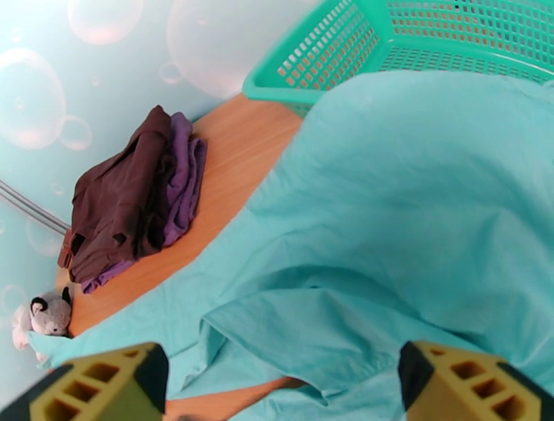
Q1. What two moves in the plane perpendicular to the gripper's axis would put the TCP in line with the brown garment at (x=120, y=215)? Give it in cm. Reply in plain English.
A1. To center the brown garment at (x=120, y=215) on the tool axis, the gripper moves 18.6 cm to the left and 4.5 cm down.

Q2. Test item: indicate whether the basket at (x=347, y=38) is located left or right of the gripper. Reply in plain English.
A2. To center on the basket at (x=347, y=38), the arm must translate right.

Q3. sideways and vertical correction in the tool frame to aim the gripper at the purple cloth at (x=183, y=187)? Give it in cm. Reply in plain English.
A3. To line the gripper up with the purple cloth at (x=183, y=187) in its own frame, it should move 13.6 cm to the left and 5.1 cm down.

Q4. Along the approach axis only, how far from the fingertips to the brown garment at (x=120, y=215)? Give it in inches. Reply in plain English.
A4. Along where the gripper points, the separation between its tips and the brown garment at (x=120, y=215) is 7.8 in.

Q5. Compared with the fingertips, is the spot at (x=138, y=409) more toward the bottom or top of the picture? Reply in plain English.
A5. The spot at (x=138, y=409) is closer to the bottom edge than the fingertips.

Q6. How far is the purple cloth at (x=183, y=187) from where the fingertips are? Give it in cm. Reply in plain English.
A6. The Euclidean distance from the gripper fingertips to the purple cloth at (x=183, y=187) is 32.5 cm.

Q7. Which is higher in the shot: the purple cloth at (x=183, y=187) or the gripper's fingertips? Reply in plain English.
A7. In the shot, the purple cloth at (x=183, y=187) appears higher than the gripper's fingertips.

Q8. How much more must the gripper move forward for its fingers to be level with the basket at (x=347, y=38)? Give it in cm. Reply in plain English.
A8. In the gripper's forward direction, the gap from the tips to the basket at (x=347, y=38) measures 29.7 cm.

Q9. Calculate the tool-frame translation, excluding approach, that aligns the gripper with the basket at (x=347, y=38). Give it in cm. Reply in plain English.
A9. In the end effector's frame, pointing the fingers straight at the basket at (x=347, y=38) calls for a shift of 7.2 cm to the right and 14.0 cm up.

